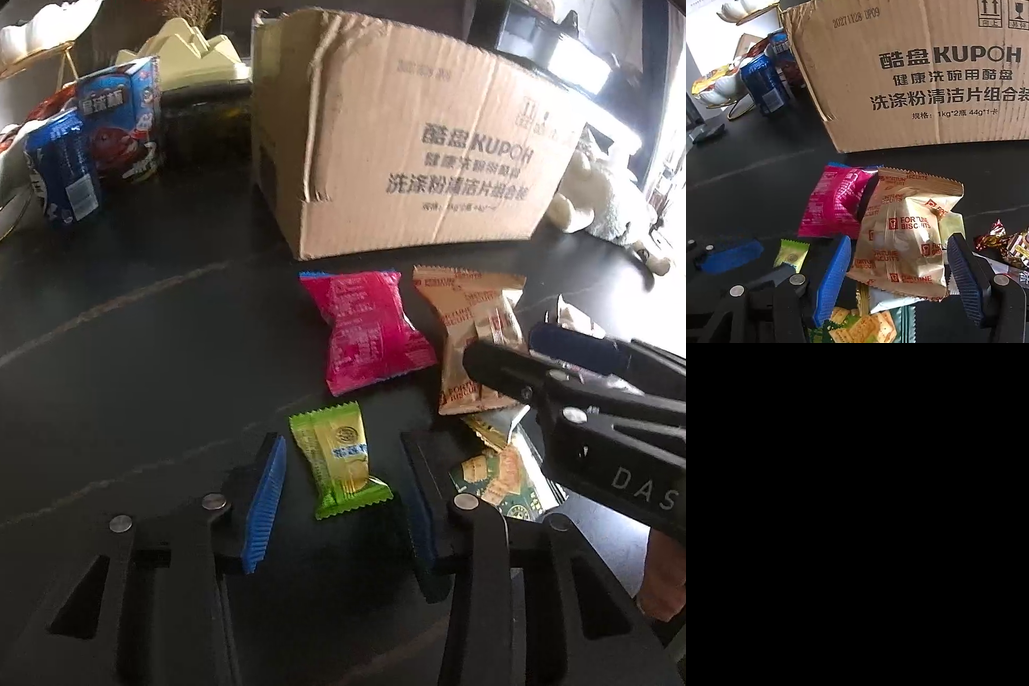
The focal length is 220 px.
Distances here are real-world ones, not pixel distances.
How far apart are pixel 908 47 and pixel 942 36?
24mm

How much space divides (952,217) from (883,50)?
4.95 inches

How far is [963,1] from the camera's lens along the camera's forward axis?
0.306ft

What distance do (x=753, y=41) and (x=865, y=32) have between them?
243.0 cm

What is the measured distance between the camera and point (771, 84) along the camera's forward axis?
1.123ft

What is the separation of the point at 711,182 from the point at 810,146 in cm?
20.4

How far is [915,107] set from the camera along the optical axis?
165 mm

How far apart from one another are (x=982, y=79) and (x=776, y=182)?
23.1 cm

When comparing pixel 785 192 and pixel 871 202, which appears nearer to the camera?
pixel 871 202

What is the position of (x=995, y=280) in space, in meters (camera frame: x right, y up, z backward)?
(0.051, -0.042, -0.063)

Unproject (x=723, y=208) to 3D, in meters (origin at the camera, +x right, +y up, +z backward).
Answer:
(-0.184, -0.047, -0.251)

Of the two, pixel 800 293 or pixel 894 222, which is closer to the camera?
pixel 800 293

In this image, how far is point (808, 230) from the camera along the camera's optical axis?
164 millimetres

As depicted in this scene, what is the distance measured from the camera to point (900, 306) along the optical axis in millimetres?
114

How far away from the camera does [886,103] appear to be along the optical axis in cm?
16.8

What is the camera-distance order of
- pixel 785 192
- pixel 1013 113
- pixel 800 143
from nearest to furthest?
pixel 1013 113 < pixel 785 192 < pixel 800 143

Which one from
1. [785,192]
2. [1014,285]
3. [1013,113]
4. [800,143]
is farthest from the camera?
[800,143]

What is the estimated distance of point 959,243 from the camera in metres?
0.093

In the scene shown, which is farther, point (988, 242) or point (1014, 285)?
point (988, 242)

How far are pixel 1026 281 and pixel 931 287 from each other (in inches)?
2.28

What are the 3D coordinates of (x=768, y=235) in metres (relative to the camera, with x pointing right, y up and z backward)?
(-0.089, -0.060, -0.196)

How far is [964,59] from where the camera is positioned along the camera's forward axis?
0.124 meters

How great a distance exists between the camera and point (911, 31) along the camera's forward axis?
11.9 cm
